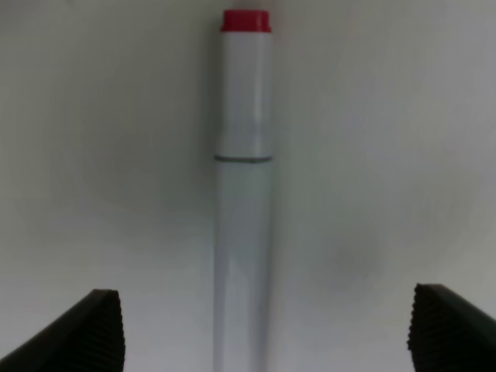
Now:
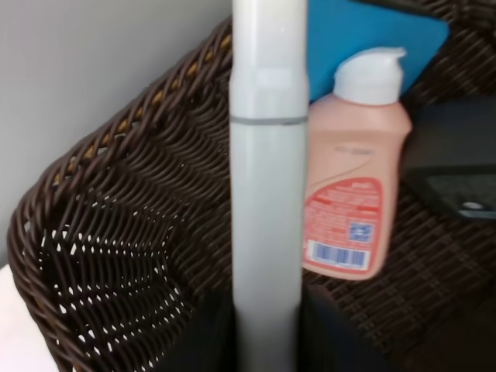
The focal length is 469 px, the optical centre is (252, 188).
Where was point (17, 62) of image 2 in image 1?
out of view
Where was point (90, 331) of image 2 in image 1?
out of view
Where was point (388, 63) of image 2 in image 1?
out of view
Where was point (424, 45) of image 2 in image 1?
out of view
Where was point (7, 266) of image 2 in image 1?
out of view
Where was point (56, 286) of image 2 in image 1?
out of view
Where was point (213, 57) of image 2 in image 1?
out of view
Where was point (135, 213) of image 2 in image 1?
out of view
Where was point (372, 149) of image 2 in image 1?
out of view
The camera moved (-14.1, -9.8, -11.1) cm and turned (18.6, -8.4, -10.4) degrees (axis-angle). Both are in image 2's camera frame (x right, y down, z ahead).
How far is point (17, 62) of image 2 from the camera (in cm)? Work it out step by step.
Same point in image 1: out of view, so can't triangulate
Depth by eye: about 23.6 cm
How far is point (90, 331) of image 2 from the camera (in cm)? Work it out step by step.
Same point in image 1: out of view, so can't triangulate
Depth by eye: about 21.9 cm
